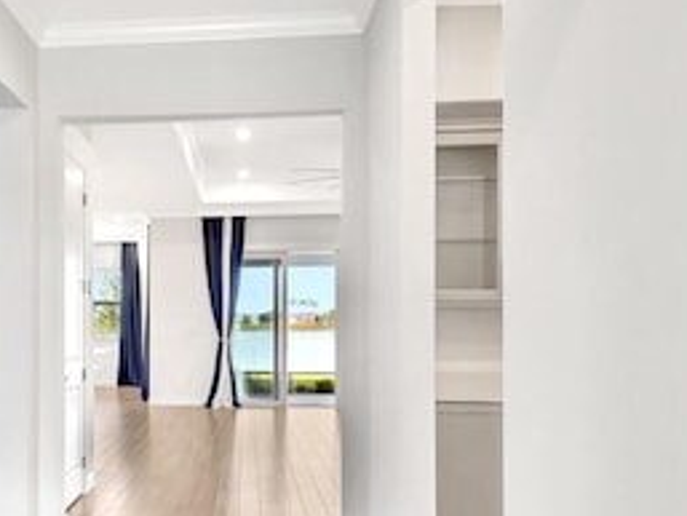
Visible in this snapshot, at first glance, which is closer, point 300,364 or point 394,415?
point 394,415

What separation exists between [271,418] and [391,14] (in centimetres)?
707

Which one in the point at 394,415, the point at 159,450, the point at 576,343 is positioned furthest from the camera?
the point at 159,450

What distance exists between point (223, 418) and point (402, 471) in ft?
22.5

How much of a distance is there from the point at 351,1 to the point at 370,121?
0.62 metres

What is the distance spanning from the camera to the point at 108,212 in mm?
10449

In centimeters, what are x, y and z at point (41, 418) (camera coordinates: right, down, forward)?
(-169, 90, 412)

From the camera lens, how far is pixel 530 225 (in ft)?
6.19

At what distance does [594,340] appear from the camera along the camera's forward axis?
1.53 m

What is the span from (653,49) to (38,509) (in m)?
3.86

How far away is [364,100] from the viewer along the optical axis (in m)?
4.41

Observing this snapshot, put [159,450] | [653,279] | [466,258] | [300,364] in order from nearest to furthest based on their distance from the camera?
1. [653,279]
2. [466,258]
3. [159,450]
4. [300,364]

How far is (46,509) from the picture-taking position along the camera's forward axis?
4086 mm

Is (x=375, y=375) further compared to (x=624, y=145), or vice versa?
(x=375, y=375)

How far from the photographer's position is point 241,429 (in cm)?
885

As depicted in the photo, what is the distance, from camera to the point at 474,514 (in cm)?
401

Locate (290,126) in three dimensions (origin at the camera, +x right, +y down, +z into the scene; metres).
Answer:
(-0.52, -1.14, 7.07)

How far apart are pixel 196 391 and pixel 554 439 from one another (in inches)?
395

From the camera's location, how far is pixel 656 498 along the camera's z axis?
51.2 inches

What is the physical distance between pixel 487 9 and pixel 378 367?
6.41 feet

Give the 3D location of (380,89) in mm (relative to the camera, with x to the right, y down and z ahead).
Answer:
(140, -791, 3921)

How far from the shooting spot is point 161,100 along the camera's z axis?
428 cm

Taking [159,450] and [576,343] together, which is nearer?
[576,343]
